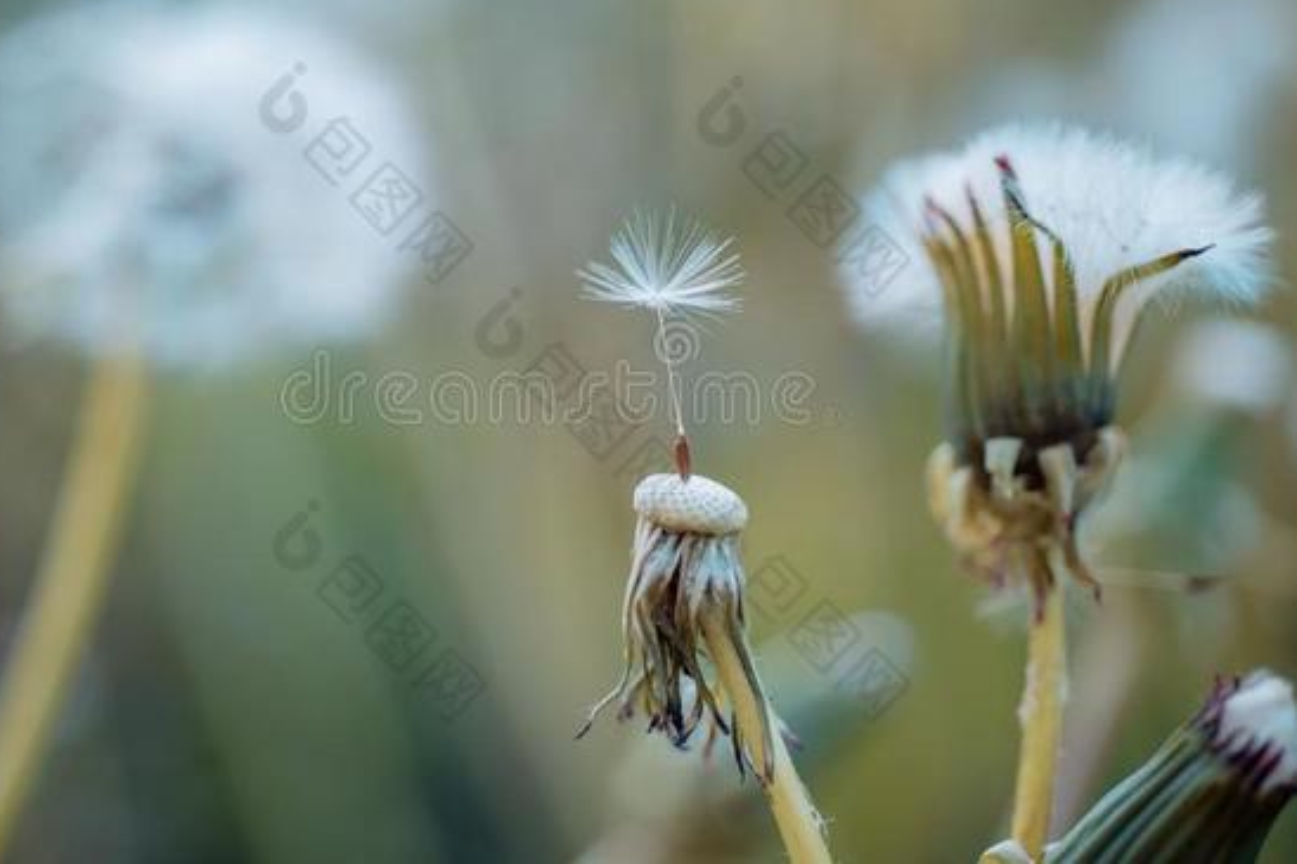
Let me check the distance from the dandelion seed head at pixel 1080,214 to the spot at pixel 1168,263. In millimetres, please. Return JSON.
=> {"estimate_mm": 6}
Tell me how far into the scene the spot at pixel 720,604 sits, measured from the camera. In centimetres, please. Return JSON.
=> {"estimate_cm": 15.2}
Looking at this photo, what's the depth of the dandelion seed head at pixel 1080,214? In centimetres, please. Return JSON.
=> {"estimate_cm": 16.7}
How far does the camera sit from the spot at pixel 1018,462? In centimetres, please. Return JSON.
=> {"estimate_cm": 16.9}
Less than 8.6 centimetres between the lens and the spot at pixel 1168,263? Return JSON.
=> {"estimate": false}
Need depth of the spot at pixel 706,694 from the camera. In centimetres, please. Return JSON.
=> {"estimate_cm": 15.3}
